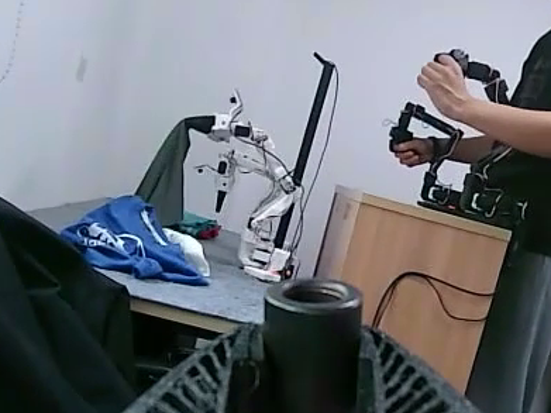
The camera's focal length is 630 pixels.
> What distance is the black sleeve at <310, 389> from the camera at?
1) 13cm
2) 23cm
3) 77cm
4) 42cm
1
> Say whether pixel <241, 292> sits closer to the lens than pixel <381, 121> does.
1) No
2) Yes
2
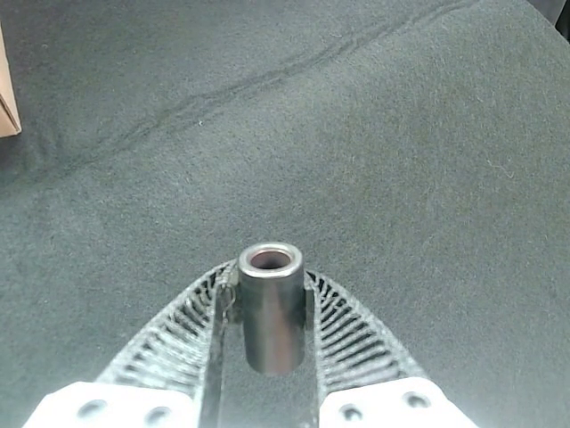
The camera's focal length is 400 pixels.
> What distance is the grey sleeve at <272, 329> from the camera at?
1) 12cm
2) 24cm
1
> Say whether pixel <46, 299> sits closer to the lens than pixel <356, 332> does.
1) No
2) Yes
1
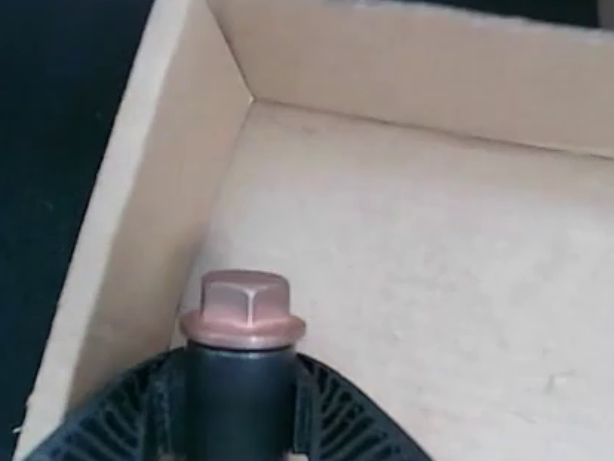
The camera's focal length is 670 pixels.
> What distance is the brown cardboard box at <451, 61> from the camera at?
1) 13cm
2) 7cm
1
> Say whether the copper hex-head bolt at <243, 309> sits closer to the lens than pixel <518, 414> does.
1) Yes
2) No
1
